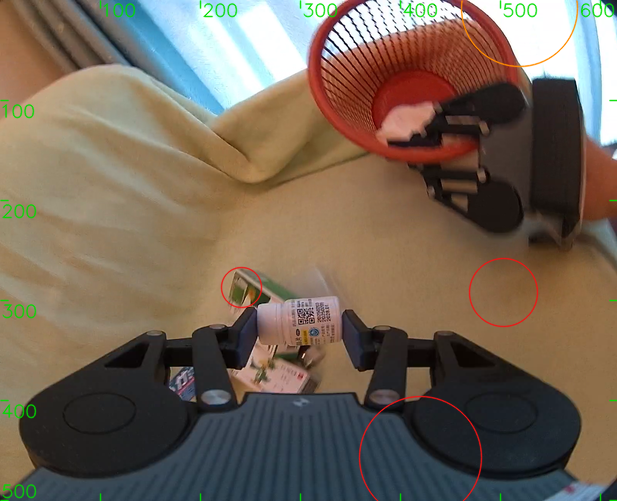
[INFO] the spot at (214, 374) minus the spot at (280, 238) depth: -35.1cm
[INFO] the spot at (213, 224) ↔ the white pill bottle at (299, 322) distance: 39.7cm
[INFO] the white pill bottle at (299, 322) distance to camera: 13.1cm
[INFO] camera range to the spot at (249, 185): 55.4cm
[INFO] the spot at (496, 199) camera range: 18.0cm
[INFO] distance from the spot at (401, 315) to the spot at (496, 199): 13.4cm
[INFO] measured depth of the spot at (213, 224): 48.9cm
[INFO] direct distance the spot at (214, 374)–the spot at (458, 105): 25.8cm
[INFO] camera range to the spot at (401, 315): 25.0cm
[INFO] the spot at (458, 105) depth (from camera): 20.0cm
